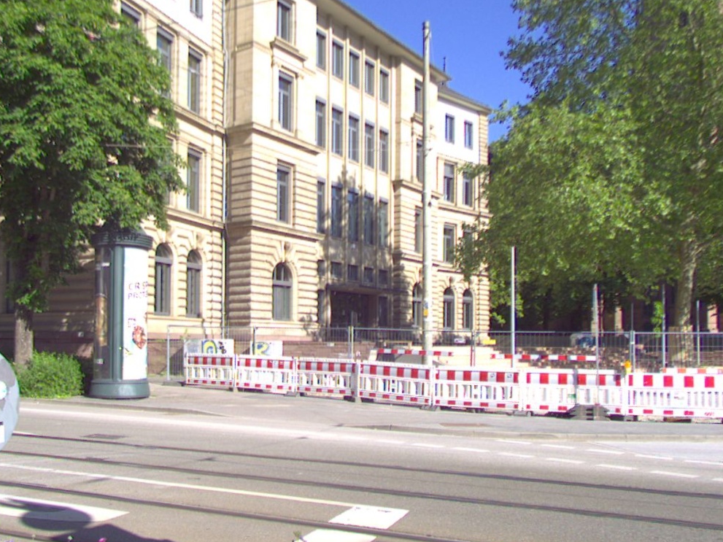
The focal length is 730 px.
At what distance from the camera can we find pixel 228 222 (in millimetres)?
34520

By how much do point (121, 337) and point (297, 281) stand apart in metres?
18.5

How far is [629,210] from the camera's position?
1073 inches

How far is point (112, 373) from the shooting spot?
18.3 meters

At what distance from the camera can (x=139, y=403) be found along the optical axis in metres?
18.3

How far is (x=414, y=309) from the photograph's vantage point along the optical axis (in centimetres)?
4876

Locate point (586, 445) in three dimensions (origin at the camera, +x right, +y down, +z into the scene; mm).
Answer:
(3599, 2767, 12355)

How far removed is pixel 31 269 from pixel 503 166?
20.8 metres

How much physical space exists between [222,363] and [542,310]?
204ft

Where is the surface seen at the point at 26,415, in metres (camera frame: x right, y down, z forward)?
(-7.35, 3.06, 15.00)

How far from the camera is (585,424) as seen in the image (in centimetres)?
1575

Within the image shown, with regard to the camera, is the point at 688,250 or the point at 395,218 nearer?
the point at 688,250

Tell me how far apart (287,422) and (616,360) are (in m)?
31.2

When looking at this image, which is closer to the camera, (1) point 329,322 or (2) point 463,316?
(1) point 329,322

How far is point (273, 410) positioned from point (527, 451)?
306 inches

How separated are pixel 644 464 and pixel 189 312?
82.2 ft

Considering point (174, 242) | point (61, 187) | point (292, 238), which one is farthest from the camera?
point (292, 238)

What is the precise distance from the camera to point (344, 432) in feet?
43.7

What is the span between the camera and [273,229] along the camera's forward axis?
34.8 meters

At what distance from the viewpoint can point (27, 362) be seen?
64.2ft

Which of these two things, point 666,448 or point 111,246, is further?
point 111,246

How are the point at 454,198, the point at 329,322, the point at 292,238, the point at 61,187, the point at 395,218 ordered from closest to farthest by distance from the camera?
1. the point at 61,187
2. the point at 292,238
3. the point at 329,322
4. the point at 395,218
5. the point at 454,198

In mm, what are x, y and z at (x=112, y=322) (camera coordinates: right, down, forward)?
(-6528, 1277, 18404)
